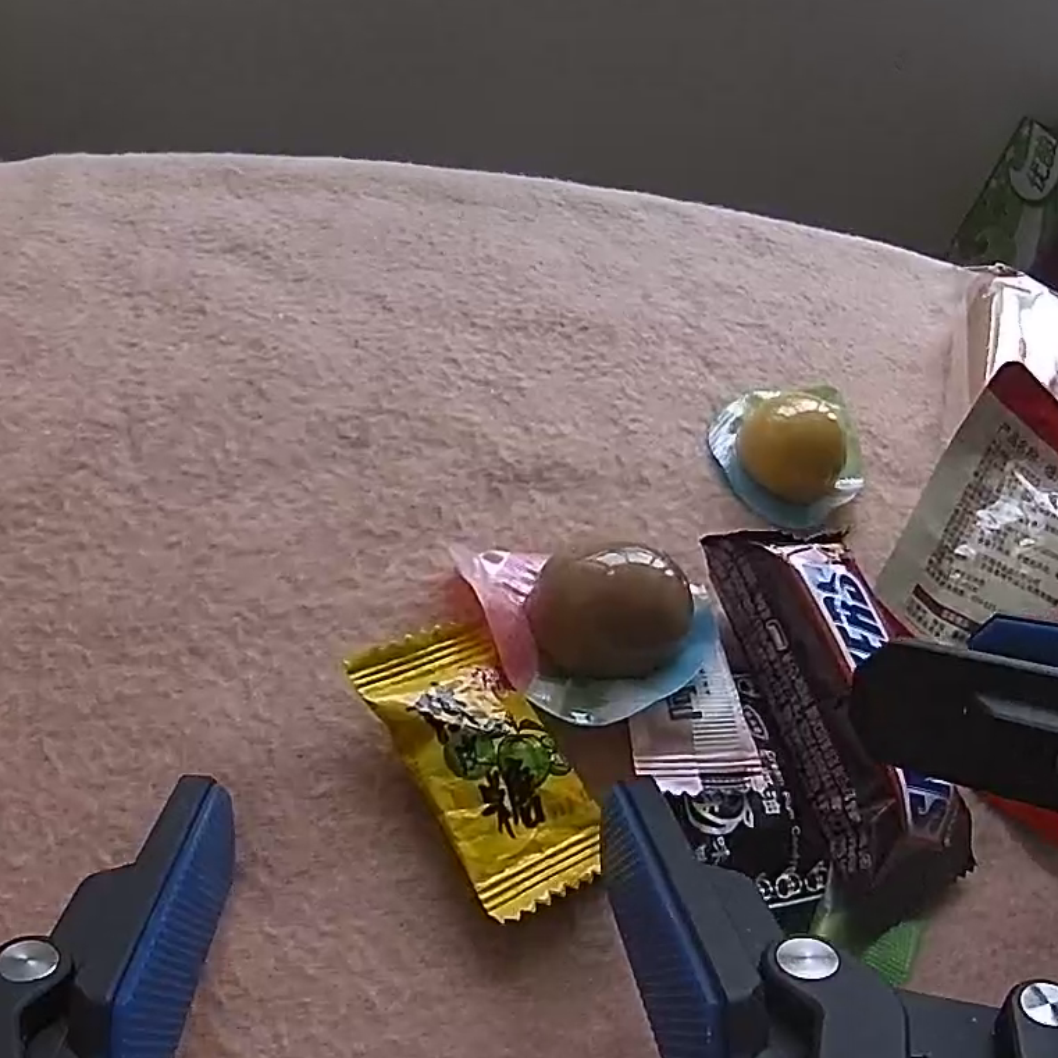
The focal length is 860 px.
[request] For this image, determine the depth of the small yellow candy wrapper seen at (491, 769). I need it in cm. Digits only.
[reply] 12.6
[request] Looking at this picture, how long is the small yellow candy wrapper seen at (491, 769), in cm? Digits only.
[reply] 4.6
